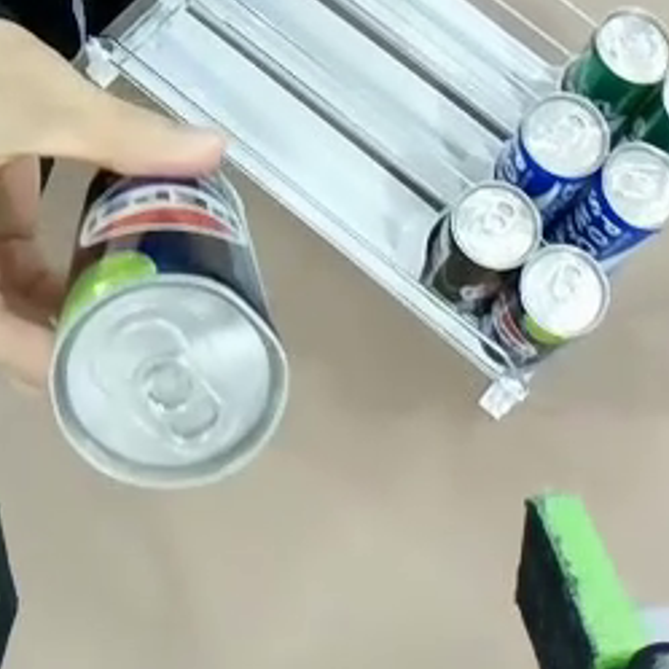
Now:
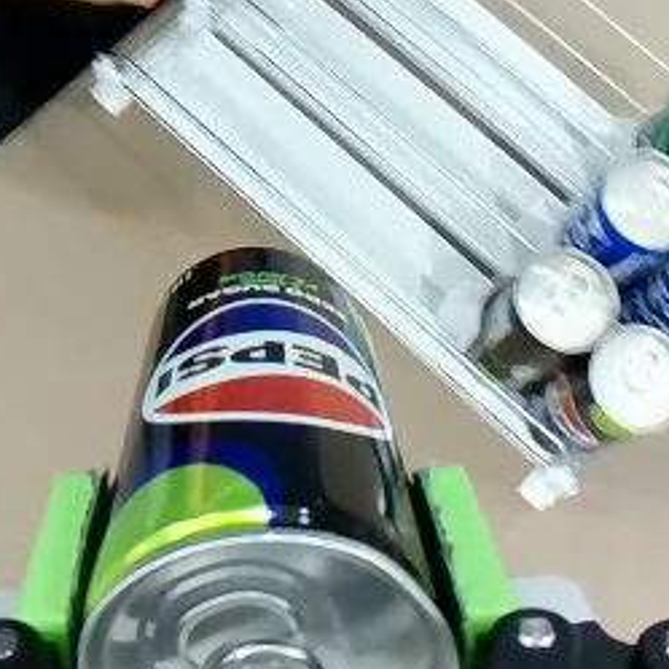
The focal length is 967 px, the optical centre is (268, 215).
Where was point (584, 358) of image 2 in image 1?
[514, 275]
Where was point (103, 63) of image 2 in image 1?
[93, 44]
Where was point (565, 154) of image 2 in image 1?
[505, 100]
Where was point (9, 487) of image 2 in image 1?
[25, 420]
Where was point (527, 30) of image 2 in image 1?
out of view
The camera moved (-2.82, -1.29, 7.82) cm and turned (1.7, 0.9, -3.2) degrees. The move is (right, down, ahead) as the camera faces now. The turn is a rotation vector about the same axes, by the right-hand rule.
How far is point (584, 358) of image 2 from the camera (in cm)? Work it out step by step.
In image 1: (514, 275)
Lens distortion: too large to triangulate
Estimated depth ≈ 46.4 cm
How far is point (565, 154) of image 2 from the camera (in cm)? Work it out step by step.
In image 1: (505, 100)
Lens distortion: too large to triangulate
Estimated depth ≈ 60.9 cm
